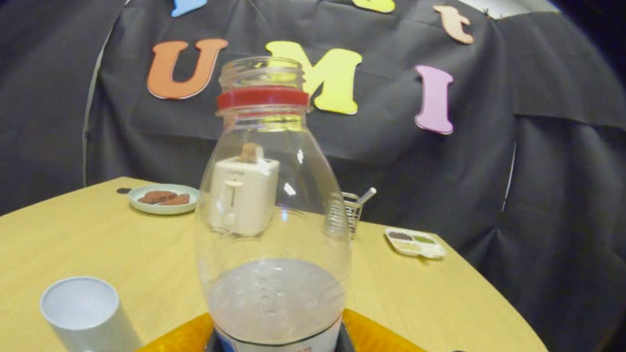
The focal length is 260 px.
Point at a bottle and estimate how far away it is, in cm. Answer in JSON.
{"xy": [274, 249], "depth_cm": 8.6}
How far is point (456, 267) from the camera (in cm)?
47.0
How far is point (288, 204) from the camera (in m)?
0.085
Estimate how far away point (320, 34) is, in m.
0.726
